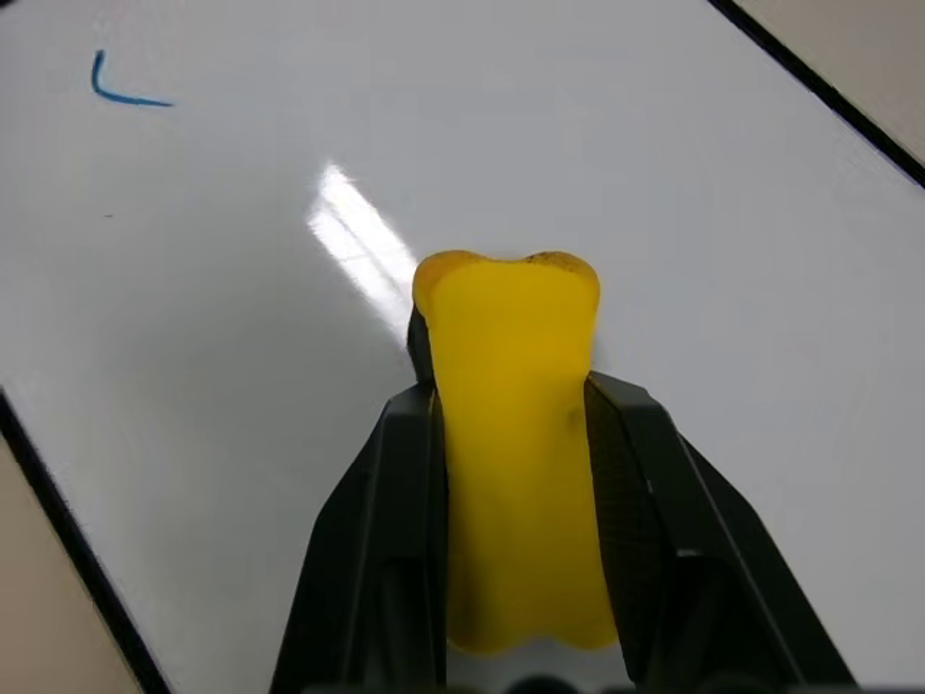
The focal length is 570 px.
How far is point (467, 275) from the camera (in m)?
0.100
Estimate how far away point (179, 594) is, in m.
0.110
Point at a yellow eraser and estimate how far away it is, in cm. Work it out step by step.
Pixel: (510, 435)
Edge pixels: (506, 259), (525, 639)
Size in pixels = sqrt((525 - 506)**2 + (639 - 259)**2) = 380 px
Real size ~ 6.3 cm
Depth = focal length * real size / size in pixels = 570 * 6.3 / 380 = 9.4 cm
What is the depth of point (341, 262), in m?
0.139
